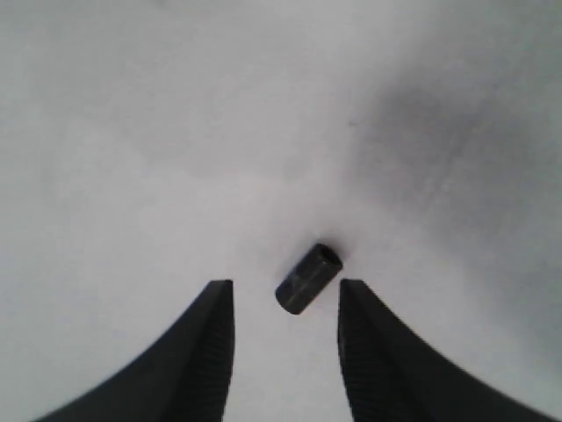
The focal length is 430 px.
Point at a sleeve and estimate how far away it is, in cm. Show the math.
Position in the image: (307, 278)
Edge pixels: (282, 306), (334, 251)
Apparent span = √((334 − 282)² + (306 − 251)²) = 76 px
Actual span ≈ 3.9 cm
Depth = focal length × actual span ÷ apparent span = 430 × 3.9 ÷ 76 = 22.1 cm
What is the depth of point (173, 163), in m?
0.232
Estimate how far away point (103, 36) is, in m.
0.222
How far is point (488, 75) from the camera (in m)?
0.193
